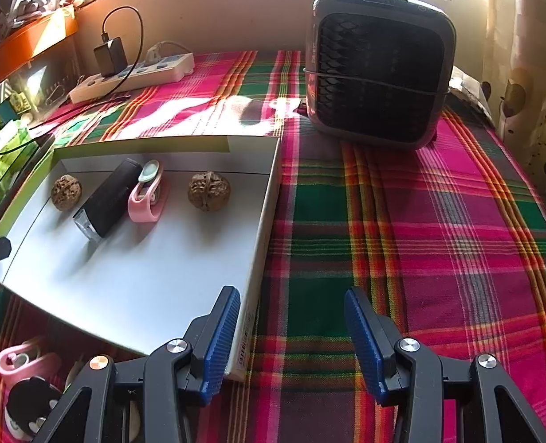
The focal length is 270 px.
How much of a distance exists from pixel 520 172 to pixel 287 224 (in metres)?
0.270

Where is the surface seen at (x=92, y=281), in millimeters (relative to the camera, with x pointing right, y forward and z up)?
(-125, 156, -41)

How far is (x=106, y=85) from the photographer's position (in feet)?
1.189

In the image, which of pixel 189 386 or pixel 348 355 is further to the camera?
pixel 348 355

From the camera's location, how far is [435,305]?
134 mm

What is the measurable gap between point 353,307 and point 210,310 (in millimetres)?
80

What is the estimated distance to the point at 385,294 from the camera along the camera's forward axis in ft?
0.467

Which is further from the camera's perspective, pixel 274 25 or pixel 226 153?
pixel 274 25

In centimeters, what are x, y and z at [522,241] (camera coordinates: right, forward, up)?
(20.2, 15.2, -1.6)

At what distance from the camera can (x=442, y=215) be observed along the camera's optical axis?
17.5 cm

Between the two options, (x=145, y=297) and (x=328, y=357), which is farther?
(x=145, y=297)

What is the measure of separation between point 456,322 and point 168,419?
0.153 metres

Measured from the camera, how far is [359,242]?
16.5 cm

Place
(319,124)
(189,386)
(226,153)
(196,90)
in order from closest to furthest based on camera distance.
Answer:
(189,386)
(226,153)
(319,124)
(196,90)

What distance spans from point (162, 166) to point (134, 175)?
2.3 centimetres

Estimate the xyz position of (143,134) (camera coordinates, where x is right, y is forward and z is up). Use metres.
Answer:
(-0.142, 0.263, 0.094)

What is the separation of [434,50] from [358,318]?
0.600 ft

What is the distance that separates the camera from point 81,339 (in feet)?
0.429

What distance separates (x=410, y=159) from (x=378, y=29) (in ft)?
0.383

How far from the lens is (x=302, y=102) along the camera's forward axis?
26.9cm

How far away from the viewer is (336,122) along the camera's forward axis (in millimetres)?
213

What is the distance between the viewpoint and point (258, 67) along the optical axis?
0.372 m

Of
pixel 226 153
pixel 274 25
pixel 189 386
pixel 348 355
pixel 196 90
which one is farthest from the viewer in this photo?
pixel 274 25
